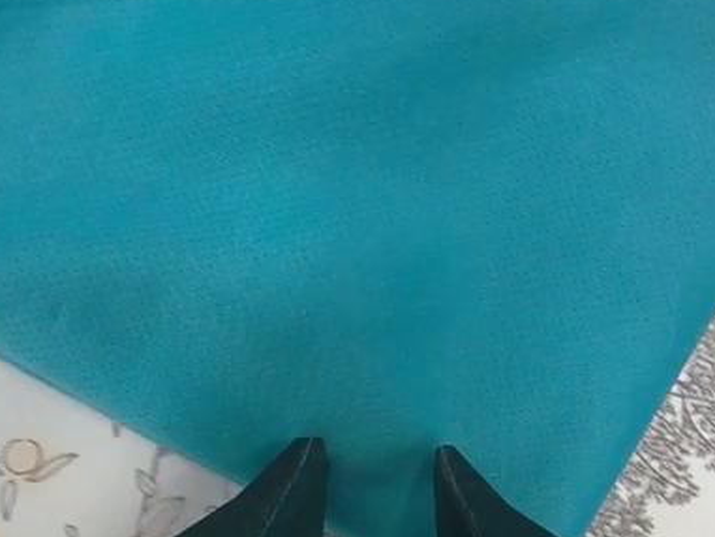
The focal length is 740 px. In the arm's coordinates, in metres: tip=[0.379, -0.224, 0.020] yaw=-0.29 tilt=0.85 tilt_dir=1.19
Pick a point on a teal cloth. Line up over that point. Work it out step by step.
Teal cloth: pixel (393, 184)
Going straight down, the gripper lands at: (373, 455)
Gap right in the image: about 0.005 m
Gap up in the image: about 0.055 m
Image right, in the arm's axes = (cos(yaw), sin(yaw)) = (cos(-0.29), sin(-0.29)) = (0.958, -0.286)
Image up, in the arm's axes = (-sin(yaw), cos(yaw)) = (0.286, 0.958)
Move = gap right * image right + gap up * image up = 0.005 * (0.958, -0.286) + 0.055 * (0.286, 0.958) = (0.021, 0.051) m
New position = tip + move = (0.379, -0.224) + (0.021, 0.051) = (0.400, -0.173) m
Length of the move = sqrt(0.021^2 + 0.051^2) = 0.055 m
Already lined up (within 0.02 m)? 0.055 >= 0.02, so no
